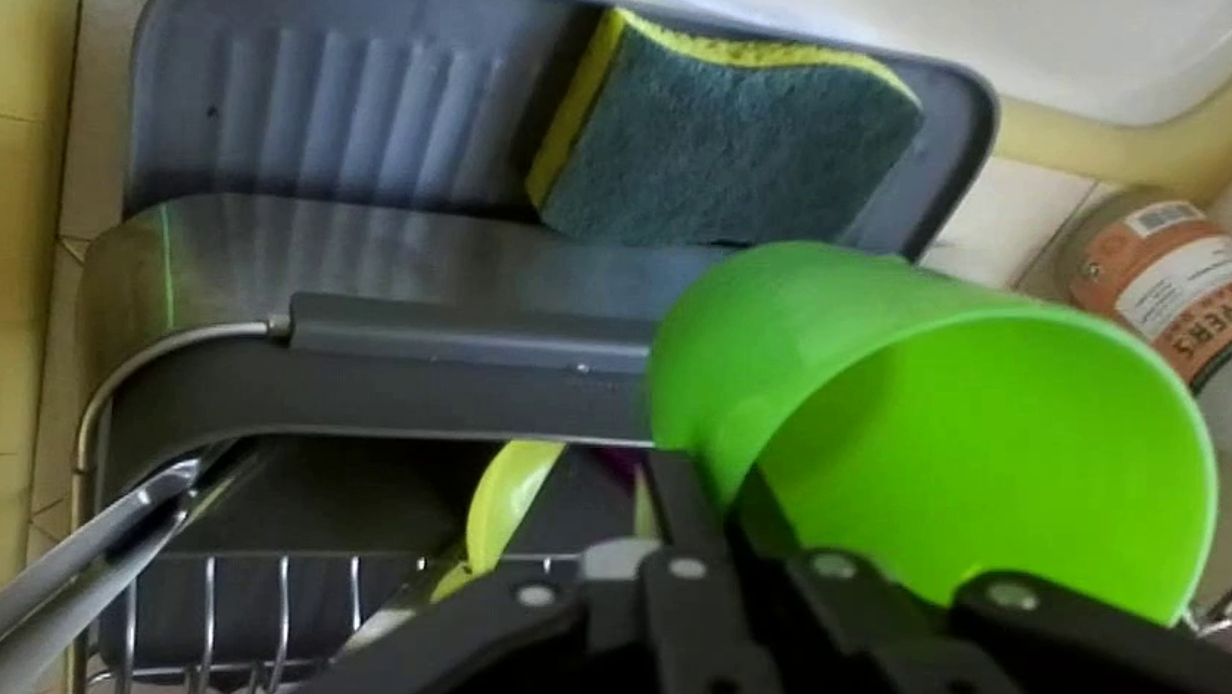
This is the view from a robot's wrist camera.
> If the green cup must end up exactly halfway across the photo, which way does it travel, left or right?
left
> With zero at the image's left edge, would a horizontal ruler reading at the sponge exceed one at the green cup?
no
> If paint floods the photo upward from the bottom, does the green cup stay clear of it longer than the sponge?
no
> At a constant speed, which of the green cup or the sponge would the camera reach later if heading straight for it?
the sponge
